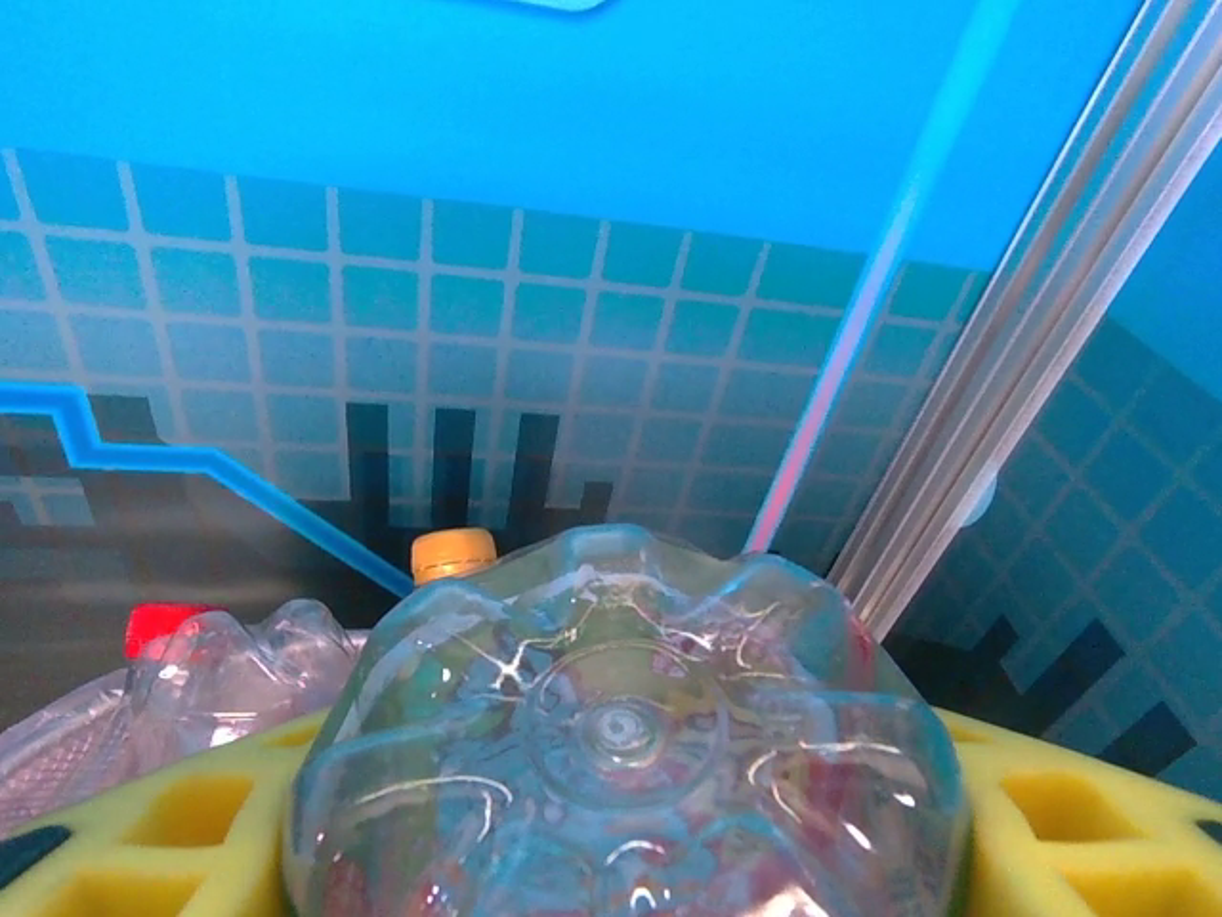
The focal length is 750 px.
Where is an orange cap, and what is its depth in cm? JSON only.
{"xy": [453, 554], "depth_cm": 25.7}
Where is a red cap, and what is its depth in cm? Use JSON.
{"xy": [163, 625], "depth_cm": 23.4}
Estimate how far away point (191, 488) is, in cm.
38.1
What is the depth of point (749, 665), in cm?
6.9
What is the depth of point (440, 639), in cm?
7.2
